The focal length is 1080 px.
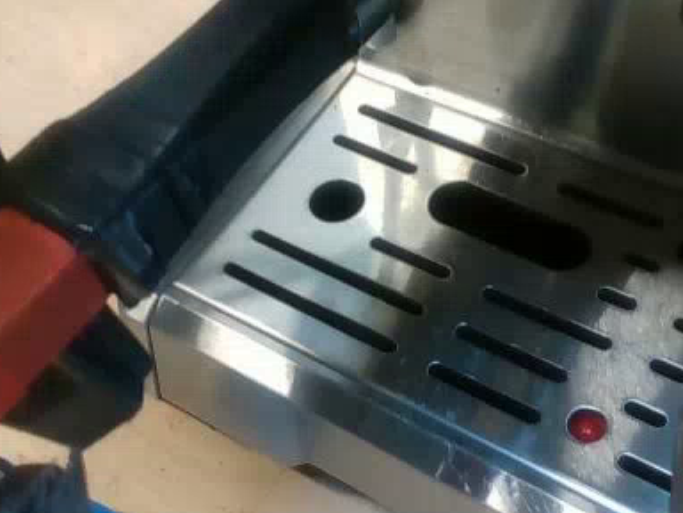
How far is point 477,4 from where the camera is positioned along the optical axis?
342mm

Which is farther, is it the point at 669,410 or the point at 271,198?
the point at 271,198

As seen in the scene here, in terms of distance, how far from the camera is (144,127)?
0.788 feet

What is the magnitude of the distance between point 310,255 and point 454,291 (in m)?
0.049

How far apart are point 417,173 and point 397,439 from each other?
0.099m

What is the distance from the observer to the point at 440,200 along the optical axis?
35.7cm

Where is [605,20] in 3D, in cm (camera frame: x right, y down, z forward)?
(7.6, -6.8, 31.7)

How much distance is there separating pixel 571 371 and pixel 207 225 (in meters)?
0.133

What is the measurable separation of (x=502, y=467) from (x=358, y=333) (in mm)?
64

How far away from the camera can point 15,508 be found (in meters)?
0.093

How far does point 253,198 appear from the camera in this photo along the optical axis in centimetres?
37.0

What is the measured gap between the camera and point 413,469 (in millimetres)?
301

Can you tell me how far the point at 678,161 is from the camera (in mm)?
338

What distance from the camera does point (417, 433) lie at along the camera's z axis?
1.001ft

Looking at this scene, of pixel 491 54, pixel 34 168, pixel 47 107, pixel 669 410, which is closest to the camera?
pixel 34 168

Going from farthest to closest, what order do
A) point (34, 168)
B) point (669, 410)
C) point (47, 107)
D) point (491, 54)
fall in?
point (47, 107) > point (491, 54) > point (669, 410) > point (34, 168)

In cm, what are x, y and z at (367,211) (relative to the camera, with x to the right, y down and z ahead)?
(0.8, -1.5, 35.7)

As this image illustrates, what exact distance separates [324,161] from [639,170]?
0.105 m

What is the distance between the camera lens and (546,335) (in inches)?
12.41

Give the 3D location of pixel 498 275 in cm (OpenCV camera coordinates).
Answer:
(4.8, 0.6, 33.2)

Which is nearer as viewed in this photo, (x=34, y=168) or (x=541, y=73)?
(x=34, y=168)
